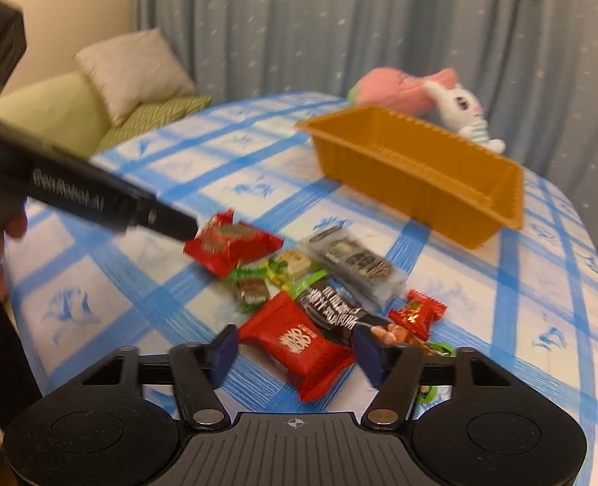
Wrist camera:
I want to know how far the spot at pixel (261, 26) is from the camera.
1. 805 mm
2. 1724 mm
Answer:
1
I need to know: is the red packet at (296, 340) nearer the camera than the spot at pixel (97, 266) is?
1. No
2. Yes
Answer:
2
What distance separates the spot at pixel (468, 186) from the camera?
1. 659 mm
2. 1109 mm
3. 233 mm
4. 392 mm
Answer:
4
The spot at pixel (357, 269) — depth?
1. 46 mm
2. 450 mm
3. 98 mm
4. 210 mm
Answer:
4
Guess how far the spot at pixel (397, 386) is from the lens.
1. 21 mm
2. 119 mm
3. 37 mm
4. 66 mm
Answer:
4
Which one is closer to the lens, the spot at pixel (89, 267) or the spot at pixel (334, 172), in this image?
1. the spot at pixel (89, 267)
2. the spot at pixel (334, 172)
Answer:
1
